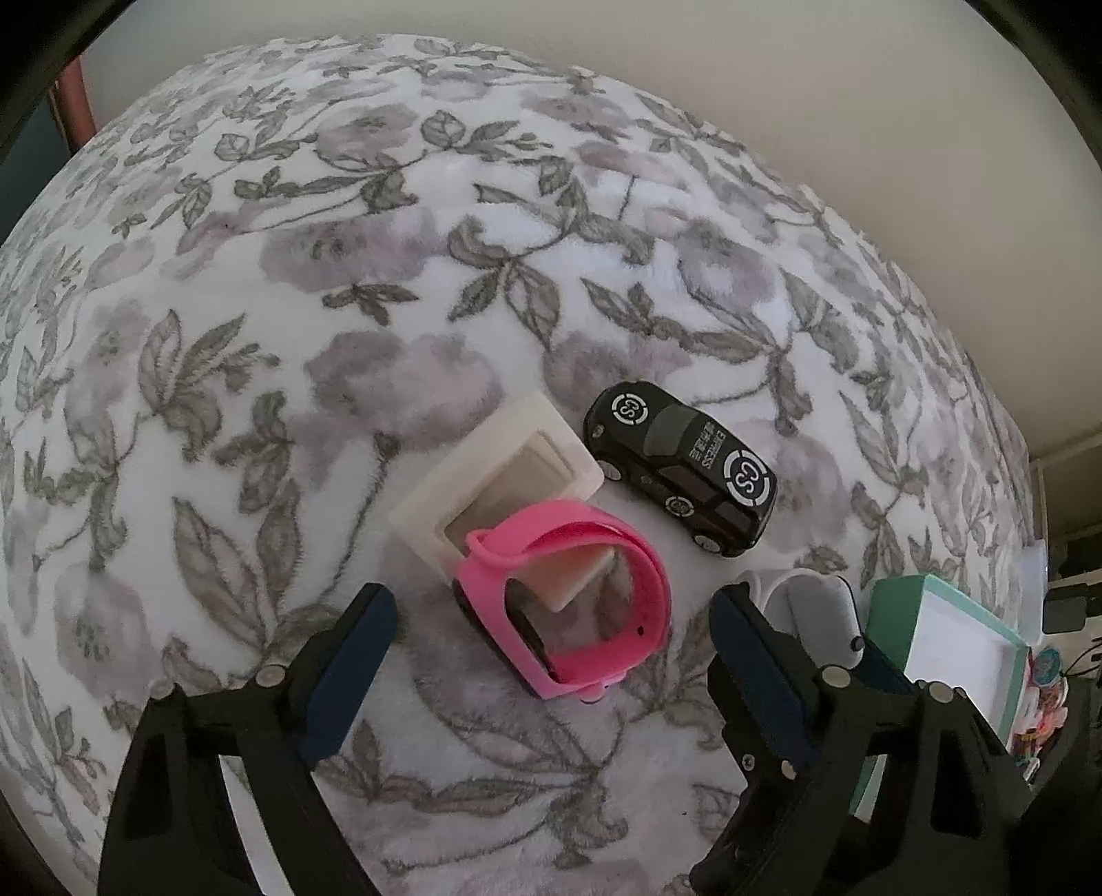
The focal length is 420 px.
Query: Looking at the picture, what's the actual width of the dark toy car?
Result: 1.3 inches
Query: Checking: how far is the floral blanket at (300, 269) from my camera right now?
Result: 5.2 inches
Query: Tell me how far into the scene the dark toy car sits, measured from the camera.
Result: 5.0 inches
